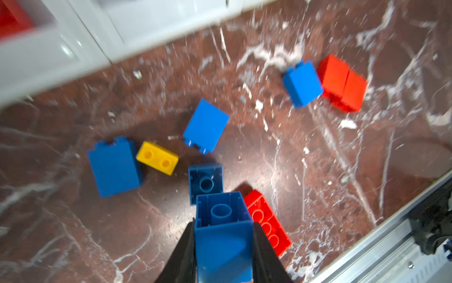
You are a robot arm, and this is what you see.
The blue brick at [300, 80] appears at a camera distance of 18 centimeters.
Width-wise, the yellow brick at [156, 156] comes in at 2 centimeters.
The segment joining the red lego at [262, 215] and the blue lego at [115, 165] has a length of 14 centimeters.
